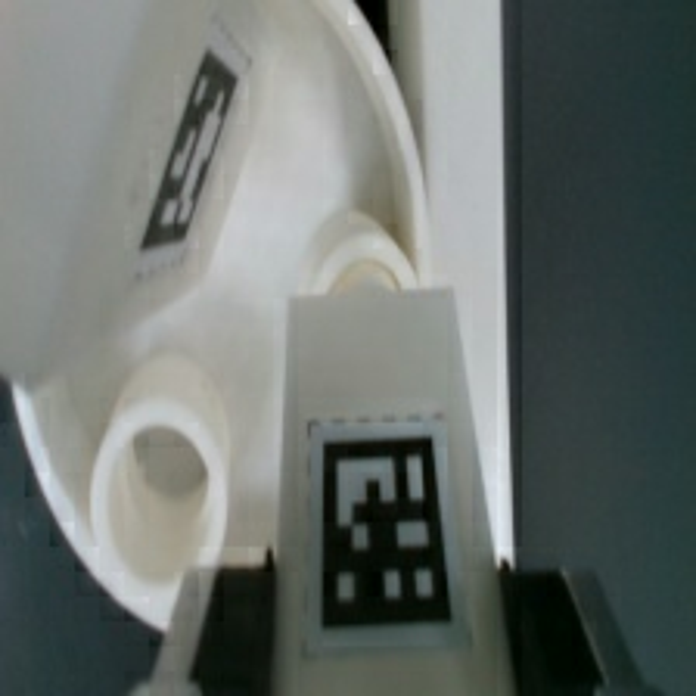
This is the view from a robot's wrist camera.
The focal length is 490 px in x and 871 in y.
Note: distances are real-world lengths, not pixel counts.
Q: What's the spatial distance between the spot at x=125, y=595 and the spot at x=361, y=386?
A: approximately 9.6 cm
Q: So how far away from us is the spot at x=629, y=206 in this picture?
A: approximately 17.3 cm
Q: From the camera's point of view, is the spot at x=169, y=315 or the spot at x=352, y=439 farther away?
A: the spot at x=169, y=315
Q: Quick one: depth of the spot at x=23, y=150?
A: approximately 6.8 cm
